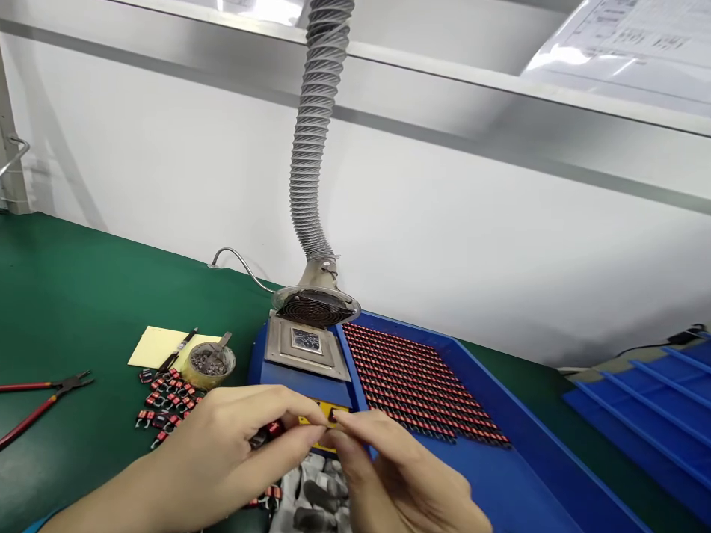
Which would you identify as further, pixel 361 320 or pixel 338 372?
pixel 361 320

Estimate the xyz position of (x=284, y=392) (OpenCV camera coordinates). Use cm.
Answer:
(-3.9, 9.9, 13.5)

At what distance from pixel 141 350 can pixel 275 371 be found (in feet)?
0.807

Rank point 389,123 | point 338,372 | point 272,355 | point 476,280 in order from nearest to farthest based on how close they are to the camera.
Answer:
1. point 272,355
2. point 338,372
3. point 389,123
4. point 476,280

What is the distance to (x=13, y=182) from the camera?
36.5cm

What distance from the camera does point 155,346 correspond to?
12.83 inches

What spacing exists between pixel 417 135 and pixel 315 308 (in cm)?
56.2

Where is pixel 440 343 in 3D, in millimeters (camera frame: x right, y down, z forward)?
(216, 291, 843)

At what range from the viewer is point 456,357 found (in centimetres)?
80.7

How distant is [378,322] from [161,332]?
0.599 metres

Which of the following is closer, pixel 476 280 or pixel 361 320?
pixel 361 320

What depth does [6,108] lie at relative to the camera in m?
0.293

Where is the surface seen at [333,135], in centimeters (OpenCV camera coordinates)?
(-5.0, -42.4, 60.3)

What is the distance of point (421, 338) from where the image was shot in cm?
83.5

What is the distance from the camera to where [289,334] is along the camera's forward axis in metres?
0.428

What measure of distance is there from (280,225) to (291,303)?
0.431 meters

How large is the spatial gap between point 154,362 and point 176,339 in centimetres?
7.3

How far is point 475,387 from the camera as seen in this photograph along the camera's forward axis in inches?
28.29

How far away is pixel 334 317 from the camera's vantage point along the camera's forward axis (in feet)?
1.663

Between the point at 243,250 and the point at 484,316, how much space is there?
83.1cm

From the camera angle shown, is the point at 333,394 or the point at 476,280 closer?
the point at 333,394

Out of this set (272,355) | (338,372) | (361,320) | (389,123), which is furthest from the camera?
(361,320)

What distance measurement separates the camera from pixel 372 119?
23.60 inches
